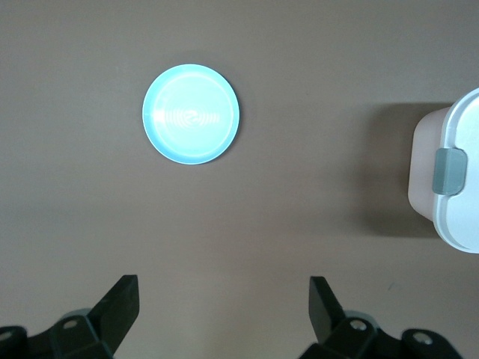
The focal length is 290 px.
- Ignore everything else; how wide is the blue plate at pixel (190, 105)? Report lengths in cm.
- Around 18.2 centimeters
